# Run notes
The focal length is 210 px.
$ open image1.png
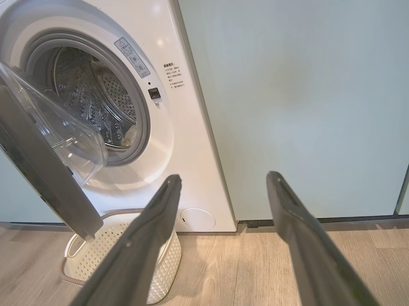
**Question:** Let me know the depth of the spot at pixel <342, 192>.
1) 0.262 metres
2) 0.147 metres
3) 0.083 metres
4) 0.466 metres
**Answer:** 4) 0.466 metres

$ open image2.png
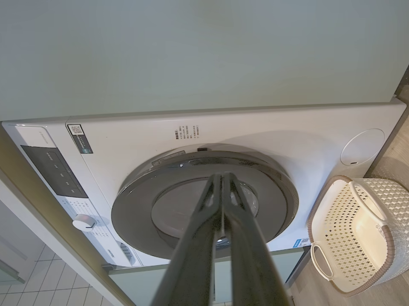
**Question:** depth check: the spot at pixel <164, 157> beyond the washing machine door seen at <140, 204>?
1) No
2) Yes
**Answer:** 1) No

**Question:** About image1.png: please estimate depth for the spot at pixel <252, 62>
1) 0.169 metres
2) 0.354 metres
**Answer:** 2) 0.354 metres

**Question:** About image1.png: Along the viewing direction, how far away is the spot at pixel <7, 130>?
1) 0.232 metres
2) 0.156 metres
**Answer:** 1) 0.232 metres

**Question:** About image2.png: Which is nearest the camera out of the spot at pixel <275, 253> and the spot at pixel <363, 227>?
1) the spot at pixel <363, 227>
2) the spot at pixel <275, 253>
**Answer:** 1) the spot at pixel <363, 227>

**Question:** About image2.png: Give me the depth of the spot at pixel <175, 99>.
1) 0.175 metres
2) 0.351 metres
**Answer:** 2) 0.351 metres

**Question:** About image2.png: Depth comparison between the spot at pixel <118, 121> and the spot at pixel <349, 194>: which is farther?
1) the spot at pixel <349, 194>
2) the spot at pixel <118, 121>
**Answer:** 1) the spot at pixel <349, 194>

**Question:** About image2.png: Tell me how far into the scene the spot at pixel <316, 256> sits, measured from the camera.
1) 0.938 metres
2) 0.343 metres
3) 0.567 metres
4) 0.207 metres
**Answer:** 3) 0.567 metres

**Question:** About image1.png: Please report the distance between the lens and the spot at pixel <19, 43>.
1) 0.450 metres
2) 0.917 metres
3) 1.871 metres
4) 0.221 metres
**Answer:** 1) 0.450 metres

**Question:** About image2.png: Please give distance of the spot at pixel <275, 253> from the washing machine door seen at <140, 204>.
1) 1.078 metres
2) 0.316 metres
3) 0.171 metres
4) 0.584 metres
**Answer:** 4) 0.584 metres

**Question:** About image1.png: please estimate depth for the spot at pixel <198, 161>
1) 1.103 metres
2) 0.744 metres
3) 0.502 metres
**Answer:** 3) 0.502 metres

